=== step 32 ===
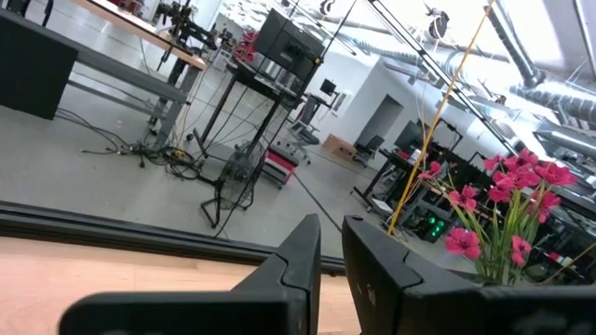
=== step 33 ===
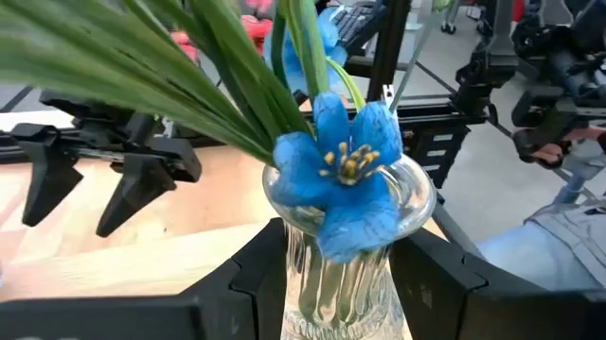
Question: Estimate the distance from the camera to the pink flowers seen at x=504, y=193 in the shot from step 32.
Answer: 40 centimetres

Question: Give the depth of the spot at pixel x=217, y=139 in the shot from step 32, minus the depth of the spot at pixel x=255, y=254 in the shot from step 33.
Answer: 277 centimetres

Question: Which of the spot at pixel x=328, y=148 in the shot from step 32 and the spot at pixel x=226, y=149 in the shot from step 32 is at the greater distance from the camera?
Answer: the spot at pixel x=328, y=148 in the shot from step 32

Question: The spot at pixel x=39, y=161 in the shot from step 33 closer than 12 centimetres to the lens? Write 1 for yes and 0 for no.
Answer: 0

